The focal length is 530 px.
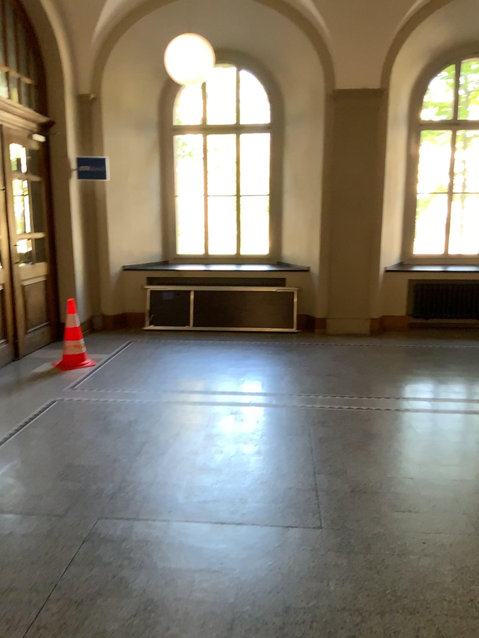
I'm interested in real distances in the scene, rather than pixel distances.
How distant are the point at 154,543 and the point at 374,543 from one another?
1.09 metres

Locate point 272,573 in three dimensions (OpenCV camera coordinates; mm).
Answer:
(153, 1195, 2426)

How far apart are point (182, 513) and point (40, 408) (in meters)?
2.08

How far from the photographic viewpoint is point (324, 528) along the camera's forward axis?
109 inches

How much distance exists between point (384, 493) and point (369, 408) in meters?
1.43

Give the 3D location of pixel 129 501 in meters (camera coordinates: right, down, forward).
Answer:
(-0.62, 1.08, 3.05)

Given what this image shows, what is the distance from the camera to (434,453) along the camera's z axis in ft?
12.0

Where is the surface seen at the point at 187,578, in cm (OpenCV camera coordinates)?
(-23, 120, 239)

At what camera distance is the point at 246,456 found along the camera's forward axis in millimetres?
3615

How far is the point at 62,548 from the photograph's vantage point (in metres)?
2.61

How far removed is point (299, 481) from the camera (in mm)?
3277

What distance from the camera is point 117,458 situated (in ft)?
11.7

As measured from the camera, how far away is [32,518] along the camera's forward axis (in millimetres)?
2867

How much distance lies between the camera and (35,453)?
143 inches

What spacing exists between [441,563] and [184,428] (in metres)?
2.11

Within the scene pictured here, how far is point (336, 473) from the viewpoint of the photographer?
337cm
